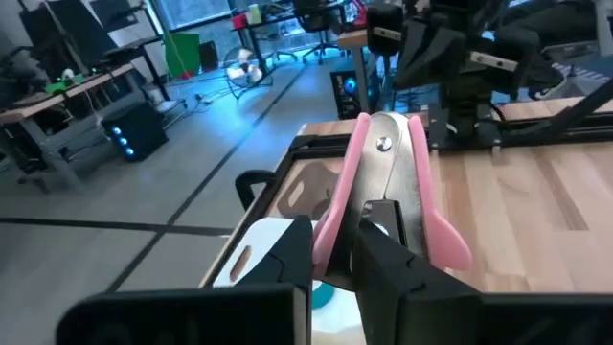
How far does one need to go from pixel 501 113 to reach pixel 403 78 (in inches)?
16.09

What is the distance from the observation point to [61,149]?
2879 mm

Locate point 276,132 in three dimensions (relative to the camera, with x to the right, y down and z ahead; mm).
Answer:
(-309, -412, 2981)

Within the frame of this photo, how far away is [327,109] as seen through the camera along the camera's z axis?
314.6 cm

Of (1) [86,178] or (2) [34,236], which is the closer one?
(2) [34,236]

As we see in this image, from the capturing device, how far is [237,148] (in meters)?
2.919

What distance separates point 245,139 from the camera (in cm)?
303.4

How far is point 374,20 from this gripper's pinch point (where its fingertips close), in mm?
350

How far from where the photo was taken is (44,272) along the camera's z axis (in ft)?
6.751

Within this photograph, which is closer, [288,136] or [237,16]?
[288,136]

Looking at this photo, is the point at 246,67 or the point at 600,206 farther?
the point at 246,67

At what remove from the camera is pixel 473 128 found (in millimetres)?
588

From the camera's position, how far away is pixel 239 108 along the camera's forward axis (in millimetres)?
3818

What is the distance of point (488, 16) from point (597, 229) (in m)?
0.306

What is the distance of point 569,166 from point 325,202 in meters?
0.405

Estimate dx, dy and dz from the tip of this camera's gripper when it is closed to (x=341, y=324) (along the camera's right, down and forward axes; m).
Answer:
(0.029, 0.159, 0.261)

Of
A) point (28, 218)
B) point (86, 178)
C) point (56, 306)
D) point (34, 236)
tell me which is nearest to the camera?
point (56, 306)

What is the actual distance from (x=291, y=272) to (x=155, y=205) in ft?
8.721

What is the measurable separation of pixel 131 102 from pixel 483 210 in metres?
3.707

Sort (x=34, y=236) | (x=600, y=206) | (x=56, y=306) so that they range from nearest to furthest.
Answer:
1. (x=600, y=206)
2. (x=56, y=306)
3. (x=34, y=236)

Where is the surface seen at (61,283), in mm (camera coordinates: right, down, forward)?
(-1547, 673, 1923)

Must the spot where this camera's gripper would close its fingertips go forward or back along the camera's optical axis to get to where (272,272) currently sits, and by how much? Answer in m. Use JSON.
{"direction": "back", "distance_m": 0.044}

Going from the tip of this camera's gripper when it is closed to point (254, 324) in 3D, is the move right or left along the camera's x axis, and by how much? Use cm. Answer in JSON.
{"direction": "left", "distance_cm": 1.6}

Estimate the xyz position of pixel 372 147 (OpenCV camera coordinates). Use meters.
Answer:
(0.021, -0.010, 0.104)

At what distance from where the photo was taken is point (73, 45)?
3.074 meters

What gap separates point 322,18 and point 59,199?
3410 millimetres

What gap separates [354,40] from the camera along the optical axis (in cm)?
176.7
